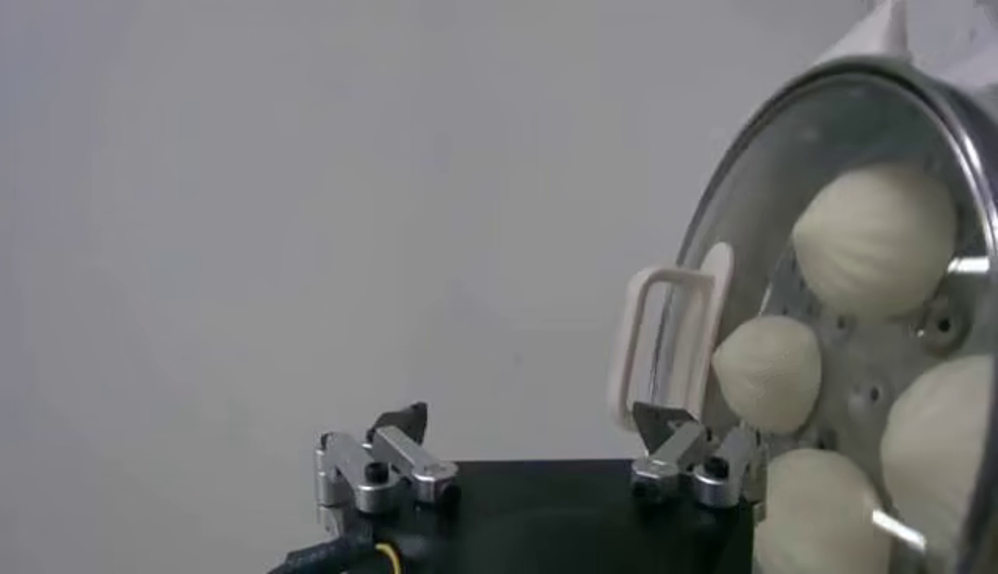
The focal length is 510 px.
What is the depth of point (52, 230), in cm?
59.8
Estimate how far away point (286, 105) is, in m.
0.589
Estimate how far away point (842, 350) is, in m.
0.295
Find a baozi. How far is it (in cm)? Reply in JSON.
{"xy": [875, 230], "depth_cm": 23.7}
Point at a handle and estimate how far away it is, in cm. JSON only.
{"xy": [708, 281], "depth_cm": 34.6}
